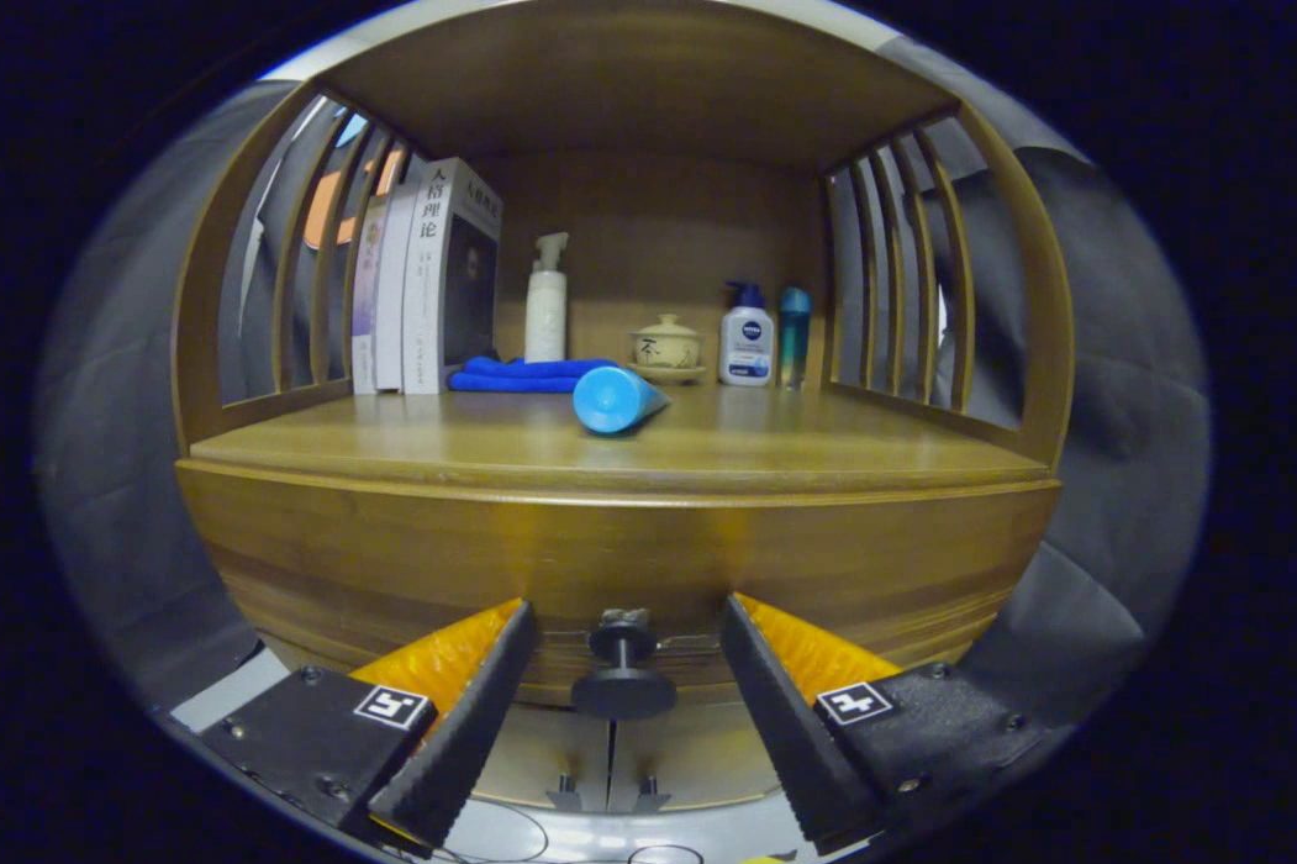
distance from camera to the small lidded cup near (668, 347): 385mm
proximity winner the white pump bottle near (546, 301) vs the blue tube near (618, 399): the blue tube
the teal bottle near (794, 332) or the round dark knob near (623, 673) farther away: the teal bottle
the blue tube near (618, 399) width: 34mm
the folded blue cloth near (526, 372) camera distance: 331mm
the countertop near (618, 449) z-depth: 155mm
